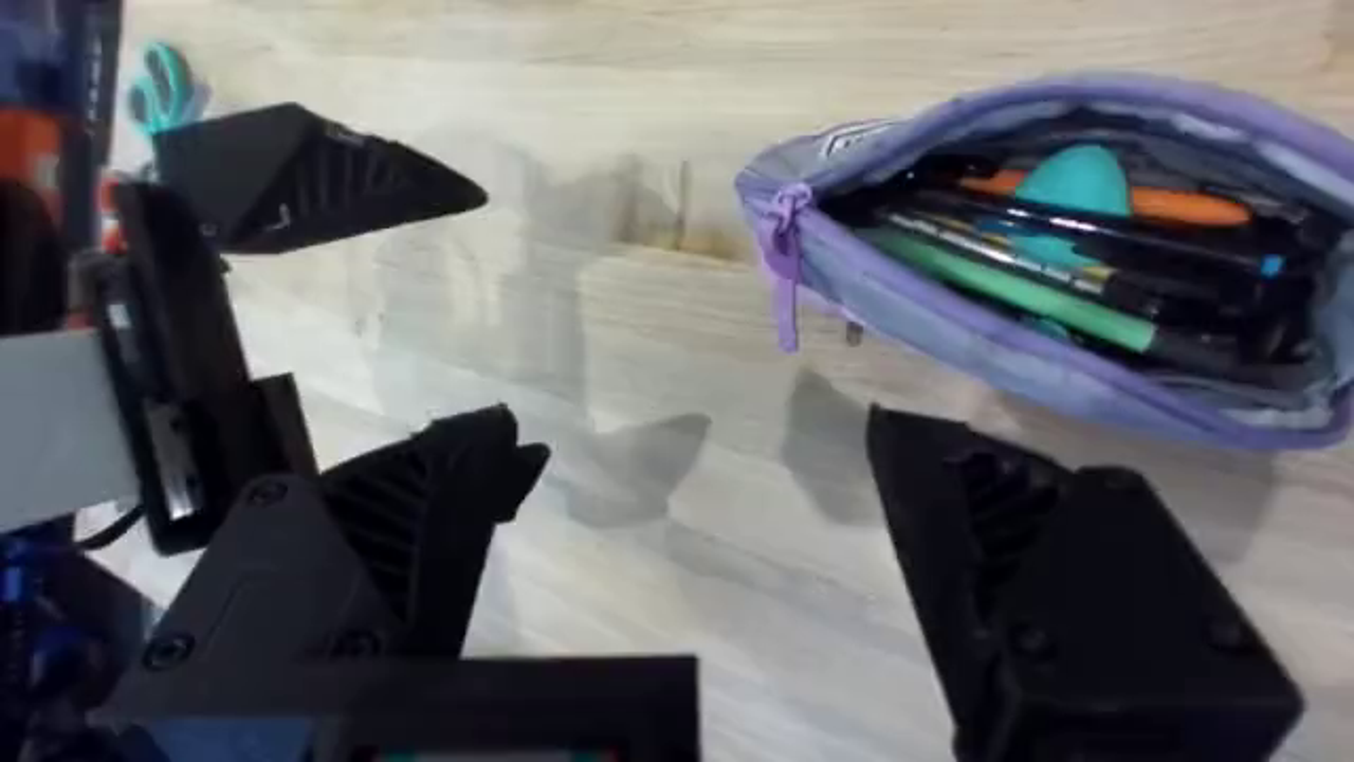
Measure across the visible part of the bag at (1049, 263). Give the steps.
True size ~ 9.5 cm
Endpoints: (1029, 396), (1078, 74)
Size in pixels = sqrt((1078 - 1029)**2 + (396 - 74)**2) = 326 px
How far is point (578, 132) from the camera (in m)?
0.43
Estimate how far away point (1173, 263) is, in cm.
26.6
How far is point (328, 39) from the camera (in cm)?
52.9
